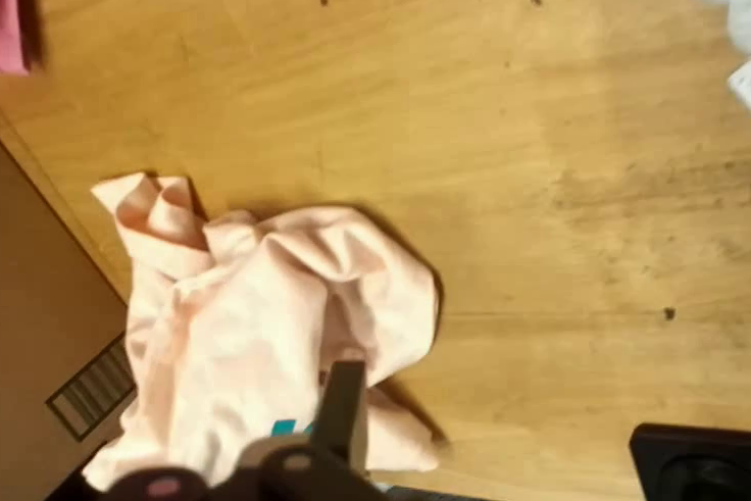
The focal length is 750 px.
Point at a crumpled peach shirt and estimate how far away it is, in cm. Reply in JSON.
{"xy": [262, 322], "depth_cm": 36.6}
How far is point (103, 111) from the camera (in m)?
0.419
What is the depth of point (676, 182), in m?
0.286
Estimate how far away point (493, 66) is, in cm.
29.2
